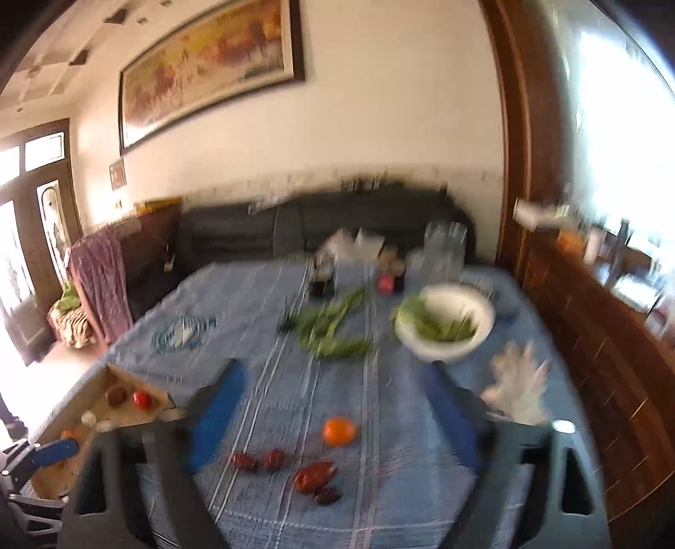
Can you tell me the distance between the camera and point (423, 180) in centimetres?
133.8

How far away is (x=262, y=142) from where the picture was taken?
4.668ft

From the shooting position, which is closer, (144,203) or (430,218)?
(430,218)

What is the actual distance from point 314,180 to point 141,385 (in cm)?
144.3

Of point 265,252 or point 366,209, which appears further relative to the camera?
point 265,252

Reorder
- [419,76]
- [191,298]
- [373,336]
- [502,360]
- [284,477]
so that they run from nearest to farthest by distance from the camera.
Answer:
[284,477] < [502,360] < [373,336] < [191,298] < [419,76]

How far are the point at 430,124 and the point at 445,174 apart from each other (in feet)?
1.022

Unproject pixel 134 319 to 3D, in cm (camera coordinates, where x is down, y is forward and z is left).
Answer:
(16.4, 120.9, 119.1)

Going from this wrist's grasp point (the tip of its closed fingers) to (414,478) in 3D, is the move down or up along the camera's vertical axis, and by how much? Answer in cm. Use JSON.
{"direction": "down", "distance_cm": 16.0}

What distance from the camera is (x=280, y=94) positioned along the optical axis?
125.4 centimetres

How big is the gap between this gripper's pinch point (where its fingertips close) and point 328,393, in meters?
0.226

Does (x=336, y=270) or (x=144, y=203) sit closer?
(x=336, y=270)

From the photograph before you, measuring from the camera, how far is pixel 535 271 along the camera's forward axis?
2.482ft

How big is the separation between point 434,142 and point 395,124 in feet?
0.806

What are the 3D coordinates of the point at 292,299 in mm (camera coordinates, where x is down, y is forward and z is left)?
(17, 561, 90)

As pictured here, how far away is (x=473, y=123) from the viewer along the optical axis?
1.114 metres

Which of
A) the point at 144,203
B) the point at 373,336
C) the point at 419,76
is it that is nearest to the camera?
the point at 373,336

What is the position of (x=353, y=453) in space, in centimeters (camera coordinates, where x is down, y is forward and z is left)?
(18.1, 25.0, -2.3)

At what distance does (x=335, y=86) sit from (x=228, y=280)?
1.326 m

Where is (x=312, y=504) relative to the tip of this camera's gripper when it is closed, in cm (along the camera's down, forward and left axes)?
(17.8, 6.7, 2.2)

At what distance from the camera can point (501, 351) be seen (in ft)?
1.138

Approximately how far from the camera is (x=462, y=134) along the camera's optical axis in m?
1.162

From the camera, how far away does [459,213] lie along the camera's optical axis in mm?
1167

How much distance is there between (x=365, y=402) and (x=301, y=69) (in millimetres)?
1707

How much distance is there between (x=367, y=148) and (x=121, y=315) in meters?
1.764

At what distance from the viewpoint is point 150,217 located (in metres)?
1.443

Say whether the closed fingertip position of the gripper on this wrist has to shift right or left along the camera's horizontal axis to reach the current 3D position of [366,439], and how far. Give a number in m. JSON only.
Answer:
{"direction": "right", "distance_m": 0.037}
